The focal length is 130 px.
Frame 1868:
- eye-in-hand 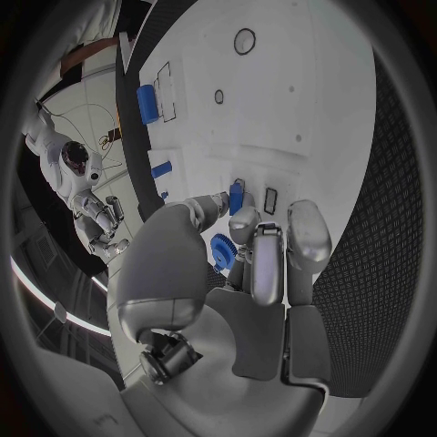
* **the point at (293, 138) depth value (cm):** 7.6
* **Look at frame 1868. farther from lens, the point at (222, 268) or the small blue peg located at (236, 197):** point at (222, 268)
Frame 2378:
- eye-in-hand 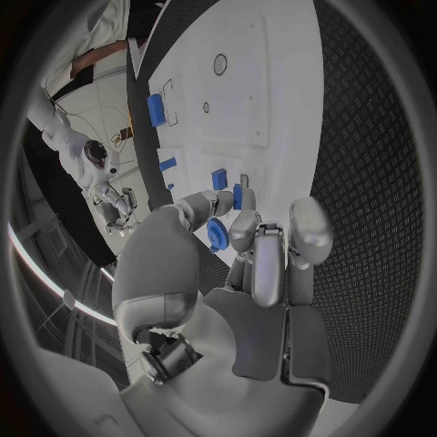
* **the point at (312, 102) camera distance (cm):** 6.6
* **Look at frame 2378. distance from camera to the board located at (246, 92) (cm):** 9.6
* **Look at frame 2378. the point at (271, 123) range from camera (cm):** 10.0
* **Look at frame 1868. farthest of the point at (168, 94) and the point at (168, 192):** point at (168, 192)
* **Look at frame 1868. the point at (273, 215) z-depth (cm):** 11.7
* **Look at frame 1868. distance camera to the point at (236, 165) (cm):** 12.5
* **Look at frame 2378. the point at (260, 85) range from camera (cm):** 8.4
